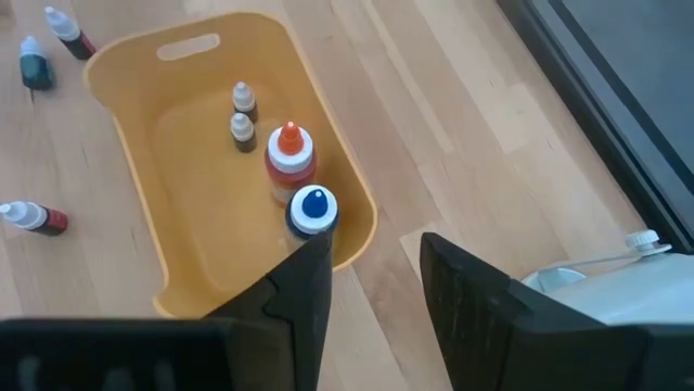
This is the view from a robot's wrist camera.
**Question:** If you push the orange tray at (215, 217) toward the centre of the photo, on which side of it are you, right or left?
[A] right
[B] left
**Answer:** [B] left

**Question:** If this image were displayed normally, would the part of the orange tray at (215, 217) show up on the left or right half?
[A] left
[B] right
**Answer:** [A] left

